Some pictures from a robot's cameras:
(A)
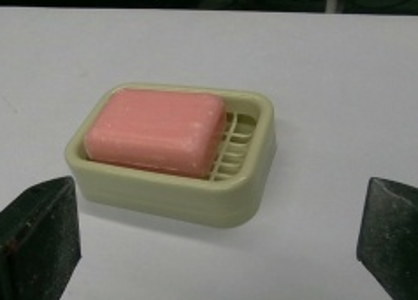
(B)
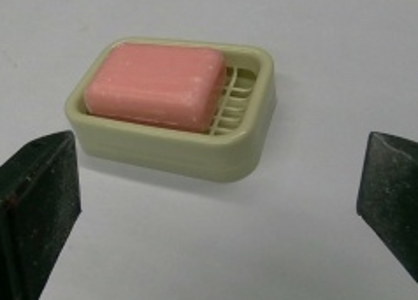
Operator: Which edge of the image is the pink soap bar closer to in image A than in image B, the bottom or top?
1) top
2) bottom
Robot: 2)
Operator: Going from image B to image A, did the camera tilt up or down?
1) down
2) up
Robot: 2)
